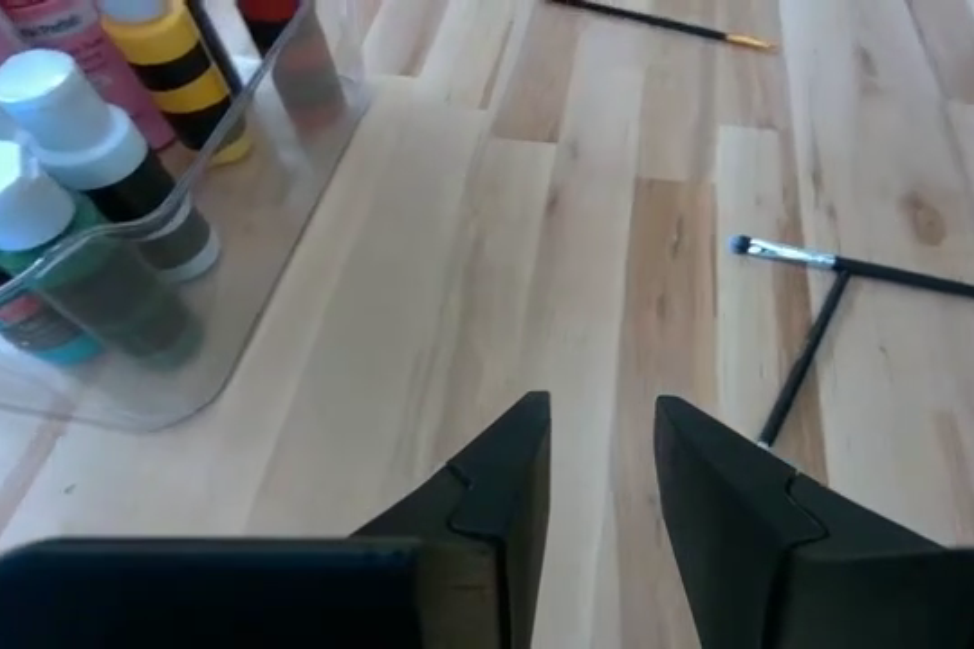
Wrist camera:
Question: Suppose a caption reads 'the white cap near (24, 208) appears on the right side of the thin paintbrush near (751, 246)'. Is the caption correct? Answer in JSON.
Answer: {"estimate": "no"}

Question: A mislabeled point sits on the thin paintbrush although it was supposed to mark the white cap near (24, 208). Is the mistake an offset to the left or right? Answer in JSON.
Answer: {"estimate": "right"}

Question: Which of the white cap near (24, 208) or the small yellow bottle near (181, 91) would a wiper moving downward from the image's top border reach sooner? Answer in JSON.
Answer: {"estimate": "the small yellow bottle"}

